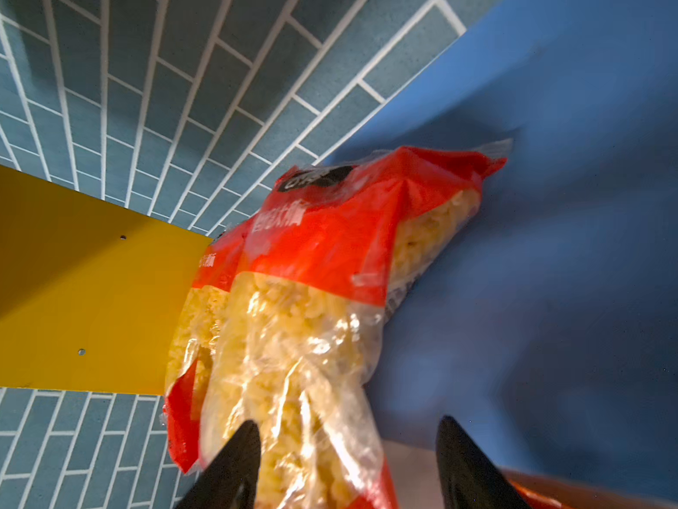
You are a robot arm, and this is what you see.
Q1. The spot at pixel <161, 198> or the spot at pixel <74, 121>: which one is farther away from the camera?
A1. the spot at pixel <161, 198>

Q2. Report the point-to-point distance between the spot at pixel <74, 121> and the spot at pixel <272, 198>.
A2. around 42.2 cm

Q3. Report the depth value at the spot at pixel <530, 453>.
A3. around 9.1 cm

